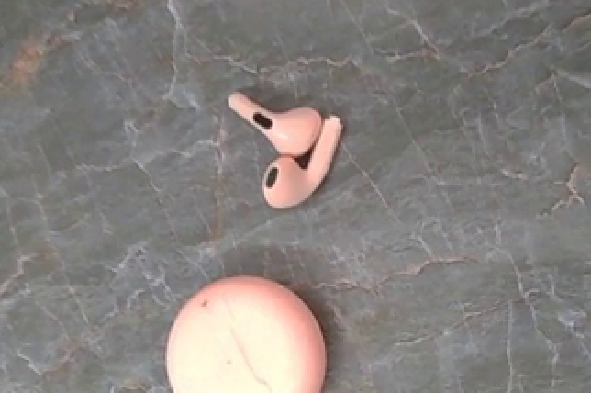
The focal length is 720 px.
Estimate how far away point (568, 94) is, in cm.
19.9
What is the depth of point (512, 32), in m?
0.204
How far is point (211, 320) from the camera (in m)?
0.211
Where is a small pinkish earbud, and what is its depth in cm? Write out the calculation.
Position in the image: (290, 179)
Edge pixels: (267, 198), (339, 141)
Size in pixels = sqrt((339 - 267)^2 + (198 - 141)^2) = 92 px
Real size ≈ 2.8 cm
Depth = focal length * real size / size in pixels = 720 * 2.8 / 92 = 21.9 cm
